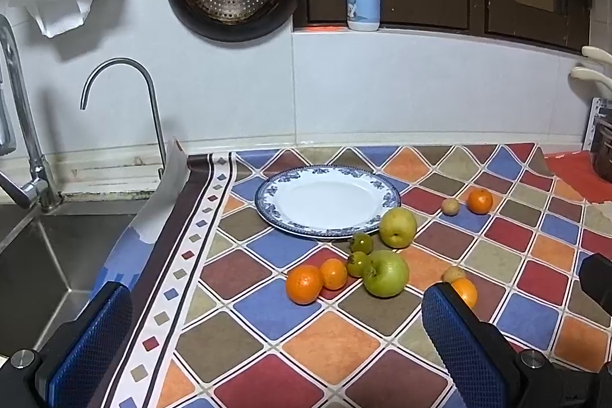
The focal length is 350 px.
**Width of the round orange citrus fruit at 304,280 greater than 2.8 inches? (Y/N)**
N.

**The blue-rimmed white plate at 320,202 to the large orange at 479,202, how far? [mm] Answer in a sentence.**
The distance of the blue-rimmed white plate at 320,202 from the large orange at 479,202 is about 247 millimeters.

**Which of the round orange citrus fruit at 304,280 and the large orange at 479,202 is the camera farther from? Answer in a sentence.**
Of the round orange citrus fruit at 304,280 and the large orange at 479,202, the more distant from the viewpoint is the large orange.

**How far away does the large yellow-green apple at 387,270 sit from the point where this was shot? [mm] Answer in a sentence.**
The distance between the lens and the large yellow-green apple at 387,270 is 332 millimeters.

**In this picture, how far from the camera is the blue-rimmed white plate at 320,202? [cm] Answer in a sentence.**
Looking through the camera, the blue-rimmed white plate at 320,202 is about 53.2 centimeters away.

